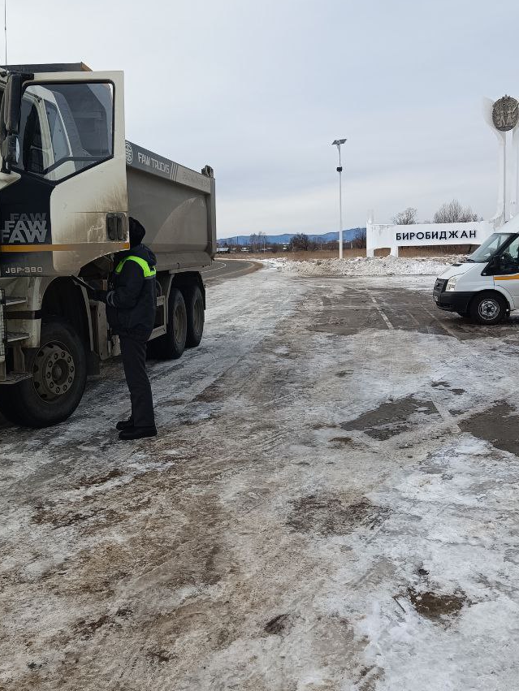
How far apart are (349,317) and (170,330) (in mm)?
5779

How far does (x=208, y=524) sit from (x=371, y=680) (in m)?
1.58

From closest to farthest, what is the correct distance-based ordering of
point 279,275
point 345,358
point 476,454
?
point 476,454 < point 345,358 < point 279,275

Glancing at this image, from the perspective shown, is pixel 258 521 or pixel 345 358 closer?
pixel 258 521

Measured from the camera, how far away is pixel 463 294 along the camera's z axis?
12513 millimetres

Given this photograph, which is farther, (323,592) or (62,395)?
(62,395)

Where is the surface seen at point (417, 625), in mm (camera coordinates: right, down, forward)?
(670, 1188, 2762)

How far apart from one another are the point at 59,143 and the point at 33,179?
0.53 m

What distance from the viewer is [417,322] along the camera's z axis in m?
12.9

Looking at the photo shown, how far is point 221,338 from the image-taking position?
37.1 feet

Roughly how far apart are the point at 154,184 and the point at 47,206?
8.41ft

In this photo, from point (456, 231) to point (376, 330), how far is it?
30.5 m

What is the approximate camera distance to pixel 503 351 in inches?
375

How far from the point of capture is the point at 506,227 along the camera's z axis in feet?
43.0

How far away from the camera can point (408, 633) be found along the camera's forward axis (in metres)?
2.71

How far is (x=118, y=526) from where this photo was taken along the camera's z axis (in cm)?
385

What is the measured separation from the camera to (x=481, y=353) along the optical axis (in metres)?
9.33

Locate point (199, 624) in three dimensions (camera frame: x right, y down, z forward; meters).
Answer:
(-0.26, 1.21, 2.86)

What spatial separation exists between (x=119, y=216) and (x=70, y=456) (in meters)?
2.10

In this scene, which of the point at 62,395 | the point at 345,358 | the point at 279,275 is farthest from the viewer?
the point at 279,275

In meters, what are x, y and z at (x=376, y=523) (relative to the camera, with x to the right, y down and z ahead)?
(0.68, 1.03, 3.78)

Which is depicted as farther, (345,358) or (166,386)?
(345,358)

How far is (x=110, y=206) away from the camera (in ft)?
18.7
